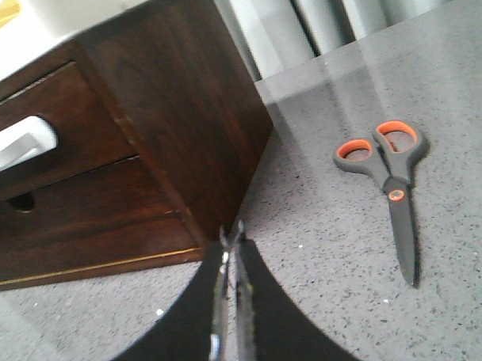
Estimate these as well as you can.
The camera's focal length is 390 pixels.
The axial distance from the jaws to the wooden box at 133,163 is 19.0 cm.
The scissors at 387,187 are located 22.6 cm from the end effector's fingertips.
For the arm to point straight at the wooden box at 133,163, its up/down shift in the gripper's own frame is 3.8 cm down.
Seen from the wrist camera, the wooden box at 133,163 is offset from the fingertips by 7.5 cm left.
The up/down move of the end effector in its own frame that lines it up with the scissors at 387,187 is 5.5 cm down.
